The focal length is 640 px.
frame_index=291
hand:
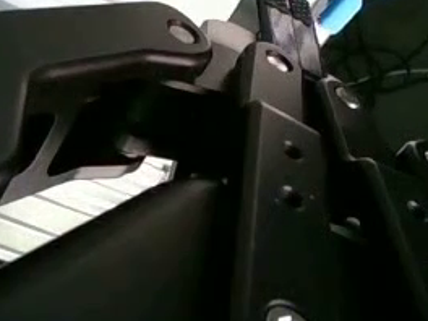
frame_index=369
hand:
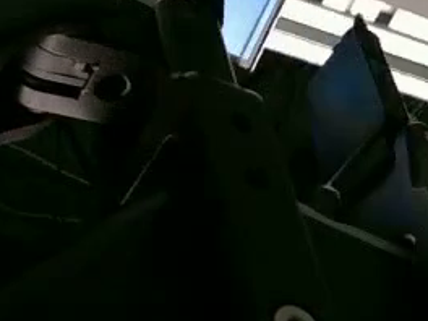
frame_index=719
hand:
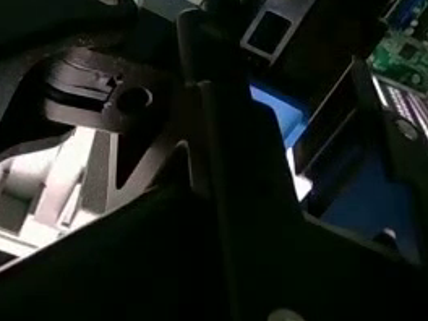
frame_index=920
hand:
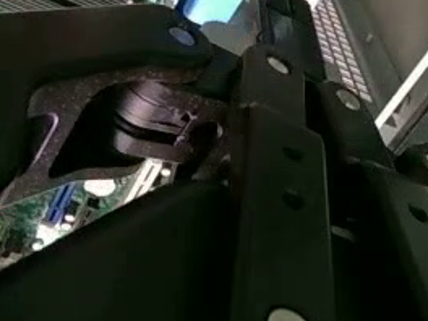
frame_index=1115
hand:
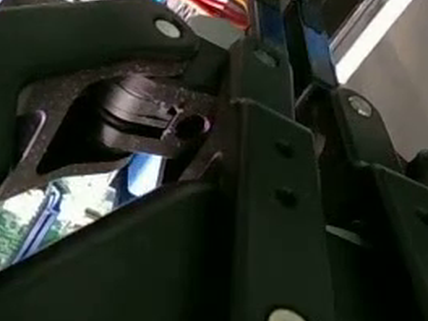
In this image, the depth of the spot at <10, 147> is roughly 7.5 centimetres.
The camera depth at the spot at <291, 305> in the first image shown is 7.1 centimetres.
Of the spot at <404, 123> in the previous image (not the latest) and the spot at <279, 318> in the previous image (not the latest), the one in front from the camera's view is the spot at <279, 318> in the previous image (not the latest).
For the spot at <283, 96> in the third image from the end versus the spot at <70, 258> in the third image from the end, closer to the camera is the spot at <70, 258> in the third image from the end.
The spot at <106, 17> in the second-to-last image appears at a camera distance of 10.6 centimetres.
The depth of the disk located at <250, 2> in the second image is 17.0 centimetres.
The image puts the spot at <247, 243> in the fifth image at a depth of 7.6 centimetres.
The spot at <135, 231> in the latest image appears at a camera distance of 8.1 centimetres.
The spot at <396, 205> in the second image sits 10.9 centimetres from the camera.
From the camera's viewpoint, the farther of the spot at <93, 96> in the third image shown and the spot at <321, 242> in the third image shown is the spot at <93, 96> in the third image shown.
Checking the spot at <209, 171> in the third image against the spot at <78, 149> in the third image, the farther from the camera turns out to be the spot at <78, 149> in the third image.
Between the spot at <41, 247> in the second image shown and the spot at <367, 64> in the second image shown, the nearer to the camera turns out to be the spot at <41, 247> in the second image shown.
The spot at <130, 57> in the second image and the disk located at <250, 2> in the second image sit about 7.5 centimetres from each other.
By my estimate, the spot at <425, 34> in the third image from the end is 48.5 centimetres from the camera.
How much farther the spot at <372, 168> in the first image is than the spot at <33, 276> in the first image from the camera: 3.4 centimetres.
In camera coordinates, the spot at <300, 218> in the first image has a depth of 8.4 centimetres.
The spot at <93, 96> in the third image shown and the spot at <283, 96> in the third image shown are 5.2 centimetres apart.
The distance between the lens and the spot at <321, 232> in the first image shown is 8.4 centimetres.
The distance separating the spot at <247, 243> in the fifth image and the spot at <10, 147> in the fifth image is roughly 2.9 centimetres.
